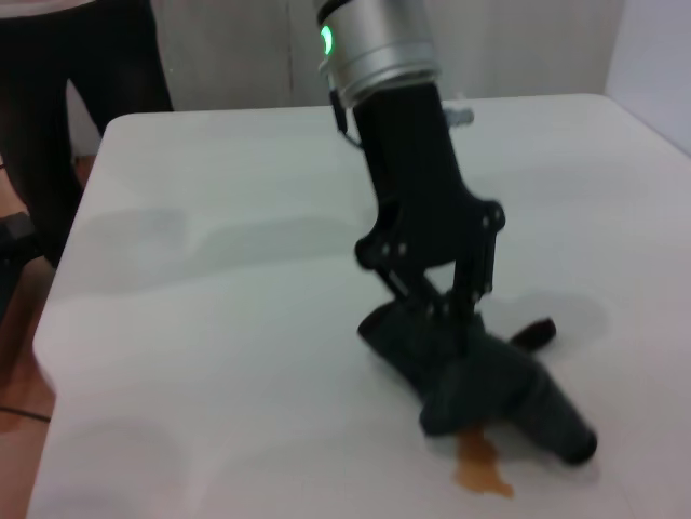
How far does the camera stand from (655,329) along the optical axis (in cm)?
44.6

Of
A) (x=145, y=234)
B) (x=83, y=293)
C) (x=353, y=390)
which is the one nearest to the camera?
(x=353, y=390)

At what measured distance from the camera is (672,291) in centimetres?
48.2

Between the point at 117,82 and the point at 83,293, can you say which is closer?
the point at 83,293

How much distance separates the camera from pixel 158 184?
593 mm

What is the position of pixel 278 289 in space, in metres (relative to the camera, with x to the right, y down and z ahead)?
(-0.054, 0.020, 0.471)

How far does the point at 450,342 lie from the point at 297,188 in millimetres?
295

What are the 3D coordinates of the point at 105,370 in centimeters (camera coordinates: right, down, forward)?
(-15.1, 6.6, 40.2)

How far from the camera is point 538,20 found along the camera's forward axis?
1112 millimetres

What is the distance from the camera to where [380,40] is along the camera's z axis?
306 millimetres

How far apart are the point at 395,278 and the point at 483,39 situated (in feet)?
3.582

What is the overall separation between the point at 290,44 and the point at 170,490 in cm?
141.1

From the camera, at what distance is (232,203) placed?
570 mm

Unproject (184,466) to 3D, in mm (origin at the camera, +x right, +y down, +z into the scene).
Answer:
(-88, 107, 345)

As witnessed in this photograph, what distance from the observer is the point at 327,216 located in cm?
55.7

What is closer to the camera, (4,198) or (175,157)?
(175,157)

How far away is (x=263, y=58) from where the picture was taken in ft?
5.287

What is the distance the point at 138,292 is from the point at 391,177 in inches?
9.25

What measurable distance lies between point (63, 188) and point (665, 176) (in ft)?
3.904

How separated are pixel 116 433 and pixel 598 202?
44.0cm

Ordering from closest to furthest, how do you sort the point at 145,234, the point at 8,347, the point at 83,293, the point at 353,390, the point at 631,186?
1. the point at 353,390
2. the point at 83,293
3. the point at 145,234
4. the point at 631,186
5. the point at 8,347

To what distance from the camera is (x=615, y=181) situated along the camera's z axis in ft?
2.034

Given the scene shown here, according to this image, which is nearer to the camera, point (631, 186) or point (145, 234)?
point (145, 234)
